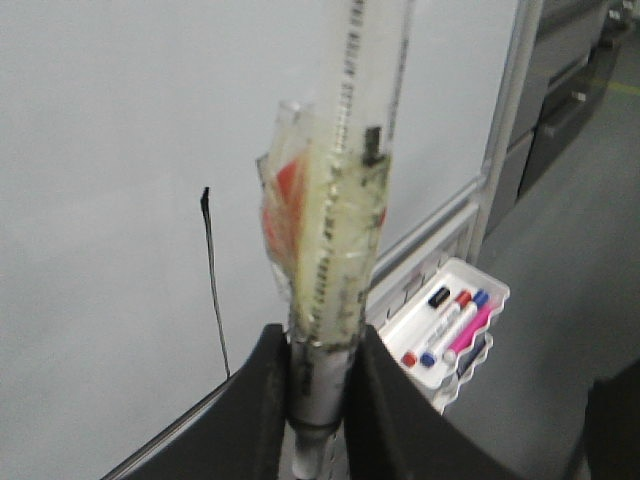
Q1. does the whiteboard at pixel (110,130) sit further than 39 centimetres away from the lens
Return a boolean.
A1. False

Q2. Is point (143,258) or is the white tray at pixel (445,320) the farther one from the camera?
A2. The white tray at pixel (445,320).

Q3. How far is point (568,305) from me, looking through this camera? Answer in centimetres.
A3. 168.1 centimetres.

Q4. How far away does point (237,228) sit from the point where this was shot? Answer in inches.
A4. 11.3 inches.

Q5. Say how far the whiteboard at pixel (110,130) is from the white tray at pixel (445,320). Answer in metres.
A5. 0.486 metres.

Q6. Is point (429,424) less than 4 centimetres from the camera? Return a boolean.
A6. False

